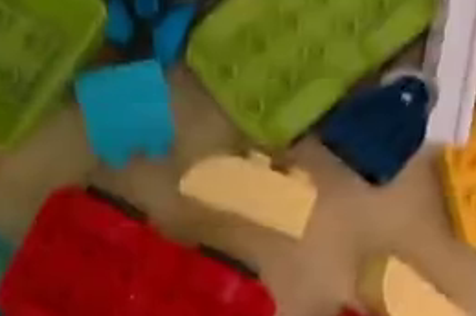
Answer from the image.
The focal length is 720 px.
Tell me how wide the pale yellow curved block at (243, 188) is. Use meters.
0.024
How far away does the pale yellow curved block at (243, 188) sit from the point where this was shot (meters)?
0.261
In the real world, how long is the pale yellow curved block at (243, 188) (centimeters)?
4.6
